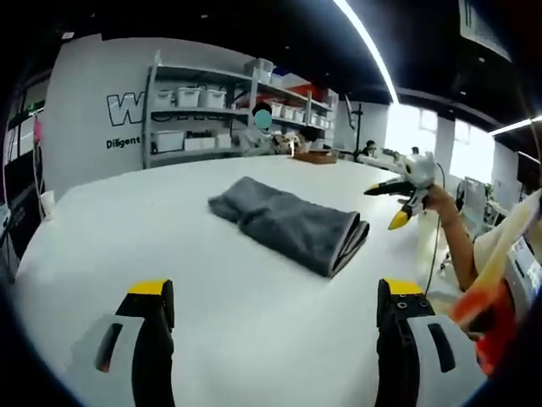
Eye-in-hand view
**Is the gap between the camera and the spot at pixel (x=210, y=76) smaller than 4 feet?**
No

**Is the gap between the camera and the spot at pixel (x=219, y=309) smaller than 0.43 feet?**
No

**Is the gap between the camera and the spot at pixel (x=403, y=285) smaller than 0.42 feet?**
Yes

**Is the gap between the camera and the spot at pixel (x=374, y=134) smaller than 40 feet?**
Yes

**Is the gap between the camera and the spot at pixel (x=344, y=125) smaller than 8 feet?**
No

